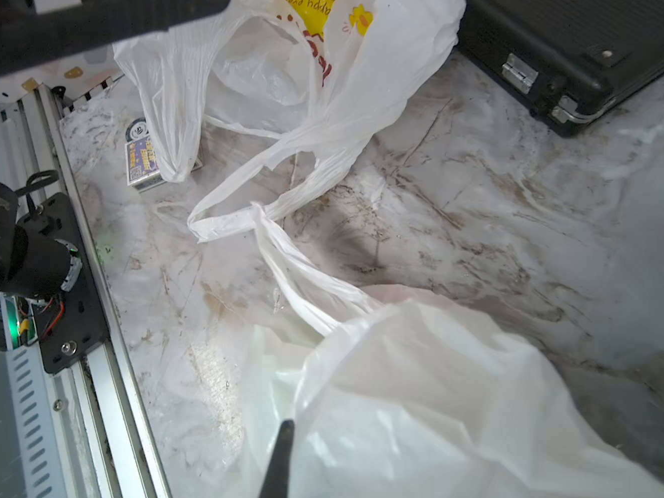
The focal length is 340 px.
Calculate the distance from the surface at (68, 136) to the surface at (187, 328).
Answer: 33.2 centimeters
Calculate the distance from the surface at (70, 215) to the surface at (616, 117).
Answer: 58.3 centimeters
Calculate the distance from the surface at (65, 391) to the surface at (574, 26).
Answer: 56.1 centimeters
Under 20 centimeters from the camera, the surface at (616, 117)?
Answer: no
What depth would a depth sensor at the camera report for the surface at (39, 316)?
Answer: 33.4 centimeters
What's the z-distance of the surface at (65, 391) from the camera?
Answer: 31.4 centimeters
